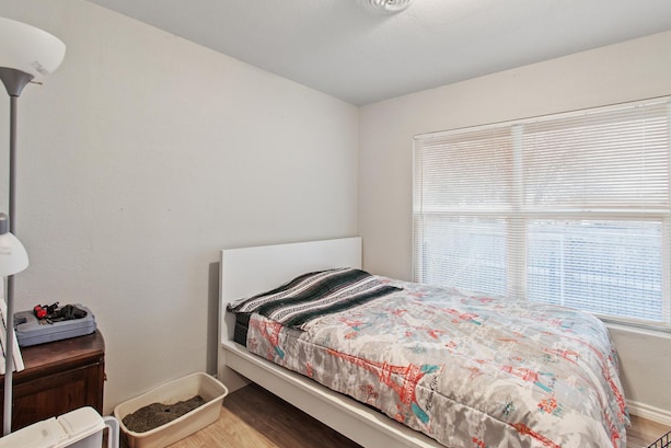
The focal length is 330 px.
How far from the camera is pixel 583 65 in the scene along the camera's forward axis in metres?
2.31

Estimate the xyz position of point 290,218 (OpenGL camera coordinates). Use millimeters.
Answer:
(-386, 47, -2887)

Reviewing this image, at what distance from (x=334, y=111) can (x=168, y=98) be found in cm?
160

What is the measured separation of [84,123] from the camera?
1804 mm

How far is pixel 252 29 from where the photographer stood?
6.78ft

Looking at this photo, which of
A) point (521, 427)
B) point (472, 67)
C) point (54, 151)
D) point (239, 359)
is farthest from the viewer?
point (472, 67)

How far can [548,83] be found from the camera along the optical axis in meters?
2.44

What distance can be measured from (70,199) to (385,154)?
2547mm

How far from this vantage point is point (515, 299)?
2.40 metres

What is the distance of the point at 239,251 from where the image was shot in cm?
233

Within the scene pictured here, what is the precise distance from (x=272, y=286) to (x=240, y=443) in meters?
1.04

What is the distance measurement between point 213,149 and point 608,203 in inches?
107

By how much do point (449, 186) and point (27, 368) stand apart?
2.90 meters

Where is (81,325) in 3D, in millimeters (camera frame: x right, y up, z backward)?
(-1172, -470, -1546)

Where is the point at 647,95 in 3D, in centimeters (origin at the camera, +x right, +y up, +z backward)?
(198, 81, -211)

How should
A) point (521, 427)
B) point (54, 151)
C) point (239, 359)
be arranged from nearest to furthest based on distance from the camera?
point (521, 427) < point (54, 151) < point (239, 359)

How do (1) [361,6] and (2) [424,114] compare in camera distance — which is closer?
(1) [361,6]

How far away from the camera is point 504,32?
2.07m

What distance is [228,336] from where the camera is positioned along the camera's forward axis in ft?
7.56

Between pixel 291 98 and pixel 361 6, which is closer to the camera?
pixel 361 6

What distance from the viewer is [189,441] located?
183 centimetres

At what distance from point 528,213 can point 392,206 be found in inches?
46.8

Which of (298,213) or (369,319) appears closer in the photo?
(369,319)
